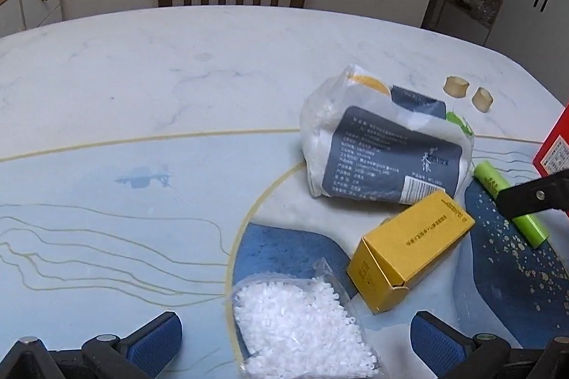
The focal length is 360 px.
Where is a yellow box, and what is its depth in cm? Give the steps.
Pixel: (394, 255)
Endpoints: (380, 225), (428, 270)
Span in pixels = sqrt((428 - 380)**2 + (270 - 225)**2) = 66 px
Real span ~ 3.3 cm
Depth = focal length * real span / span in pixels = 360 * 3.3 / 66 = 18.0 cm
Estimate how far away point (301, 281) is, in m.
0.161
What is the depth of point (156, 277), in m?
0.173
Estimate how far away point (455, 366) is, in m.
0.077
